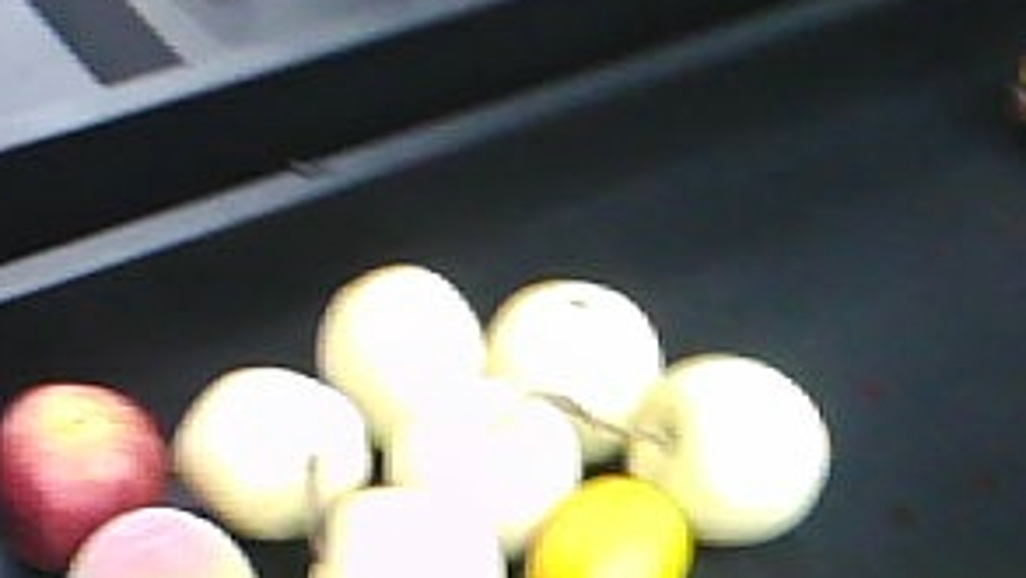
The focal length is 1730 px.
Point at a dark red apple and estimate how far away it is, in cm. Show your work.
Position in the image: (75, 450)
Edge pixels: (1, 508), (144, 408)
Size in the image = √((144 - 1)² + (508 - 408)²) = 174 px
Actual size ≈ 7.4 cm
Depth = focal length · actual size / size in the image = 1730 · 7.4 / 174 = 73.6 cm
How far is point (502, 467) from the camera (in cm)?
72.2
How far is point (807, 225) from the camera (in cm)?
96.0
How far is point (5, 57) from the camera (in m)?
1.07
